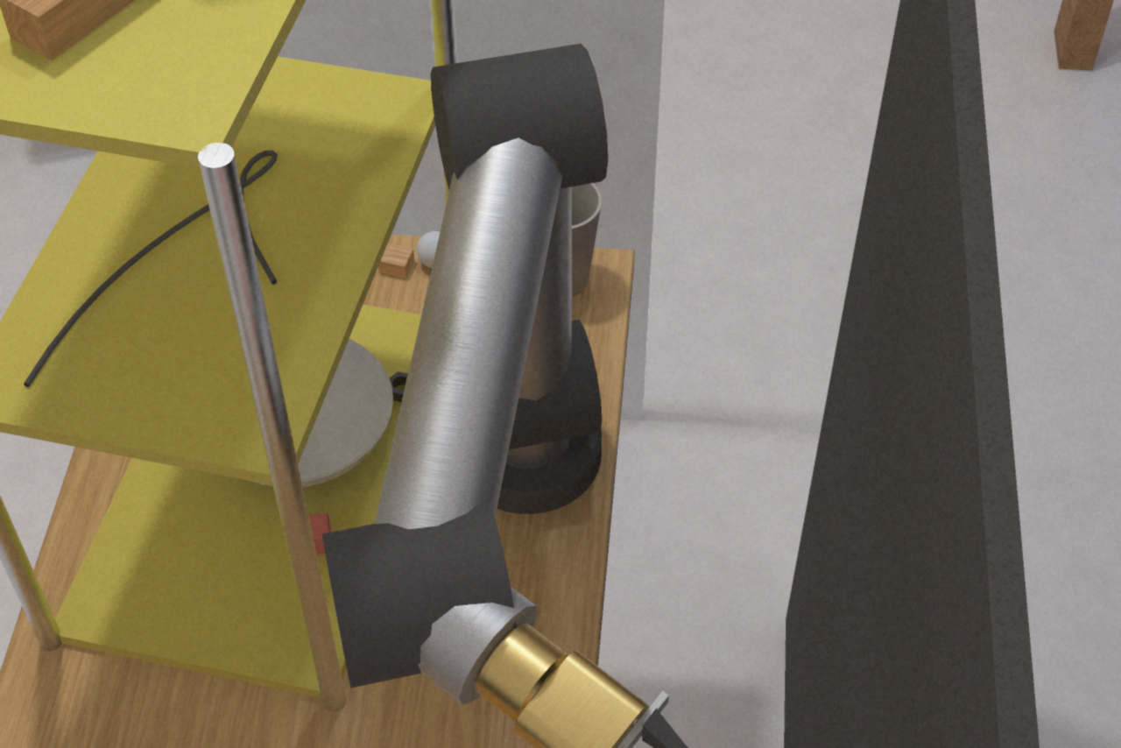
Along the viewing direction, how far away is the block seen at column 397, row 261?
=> Roughly 1.78 metres.
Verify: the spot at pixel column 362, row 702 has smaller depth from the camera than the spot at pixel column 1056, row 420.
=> Yes.
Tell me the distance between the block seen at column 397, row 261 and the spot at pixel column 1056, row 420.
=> About 1.22 metres.
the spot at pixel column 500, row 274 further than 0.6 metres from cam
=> Yes.
